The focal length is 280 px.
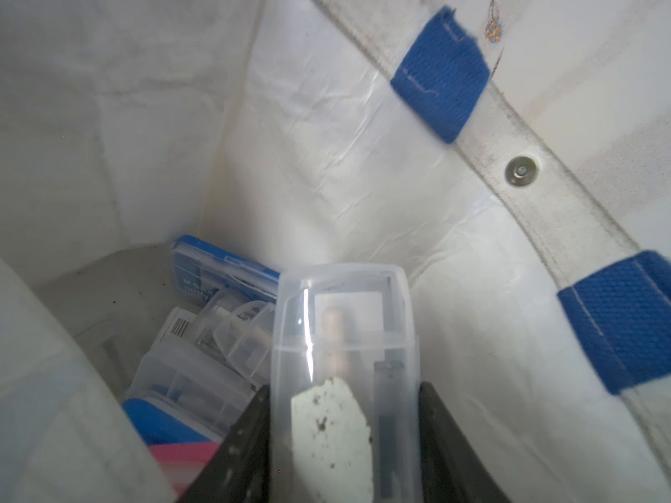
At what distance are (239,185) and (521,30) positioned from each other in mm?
331

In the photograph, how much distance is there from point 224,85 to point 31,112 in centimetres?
5.8

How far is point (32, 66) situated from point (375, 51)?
95mm

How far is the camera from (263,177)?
153 mm

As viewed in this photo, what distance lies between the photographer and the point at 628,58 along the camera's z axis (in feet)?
0.730

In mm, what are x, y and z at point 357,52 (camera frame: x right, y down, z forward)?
(8, -66, 98)

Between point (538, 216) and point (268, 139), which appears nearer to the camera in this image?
point (538, 216)

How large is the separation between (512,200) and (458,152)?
2.7 cm

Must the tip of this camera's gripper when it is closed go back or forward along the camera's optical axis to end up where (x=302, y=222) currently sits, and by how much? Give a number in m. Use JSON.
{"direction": "forward", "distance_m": 0.066}

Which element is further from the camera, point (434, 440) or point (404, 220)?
point (404, 220)

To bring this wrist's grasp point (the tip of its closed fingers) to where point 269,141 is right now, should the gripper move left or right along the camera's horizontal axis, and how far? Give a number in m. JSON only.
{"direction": "left", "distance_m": 0.034}

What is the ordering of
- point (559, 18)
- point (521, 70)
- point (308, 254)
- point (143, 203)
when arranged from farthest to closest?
point (521, 70), point (559, 18), point (308, 254), point (143, 203)

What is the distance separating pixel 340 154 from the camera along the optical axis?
127 mm

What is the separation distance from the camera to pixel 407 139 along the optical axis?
0.381 feet

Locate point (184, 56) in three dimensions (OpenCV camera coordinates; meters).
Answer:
(-0.048, -0.058, 0.090)

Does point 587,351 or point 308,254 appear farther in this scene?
point 308,254

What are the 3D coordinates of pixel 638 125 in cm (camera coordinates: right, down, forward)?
(24.6, -9.5, 22.2)

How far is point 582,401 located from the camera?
0.093m

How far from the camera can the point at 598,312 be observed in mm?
91

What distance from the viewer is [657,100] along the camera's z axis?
0.212m

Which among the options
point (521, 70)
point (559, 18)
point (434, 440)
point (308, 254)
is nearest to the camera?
point (434, 440)

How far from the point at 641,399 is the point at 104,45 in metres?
0.176

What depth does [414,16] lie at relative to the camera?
0.091m

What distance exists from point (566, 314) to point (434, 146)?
2.98 inches

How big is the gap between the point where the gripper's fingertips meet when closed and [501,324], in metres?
0.074

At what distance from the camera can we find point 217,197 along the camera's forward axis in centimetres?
17.5

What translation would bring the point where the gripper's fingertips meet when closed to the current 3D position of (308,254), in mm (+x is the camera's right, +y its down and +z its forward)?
(-19, -47, 74)
